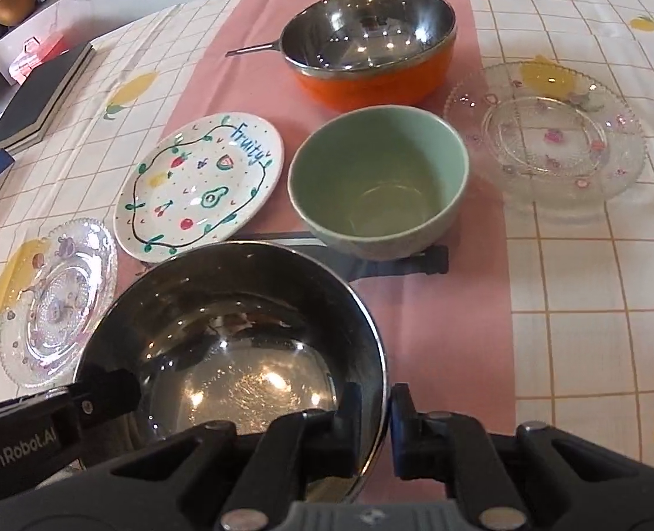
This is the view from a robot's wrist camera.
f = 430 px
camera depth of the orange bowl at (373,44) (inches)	11.9
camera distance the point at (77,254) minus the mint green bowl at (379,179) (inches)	2.3
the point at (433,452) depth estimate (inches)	3.3
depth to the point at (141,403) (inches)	6.5
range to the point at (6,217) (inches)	16.2
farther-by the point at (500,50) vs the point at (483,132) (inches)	2.0
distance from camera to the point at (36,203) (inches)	15.6
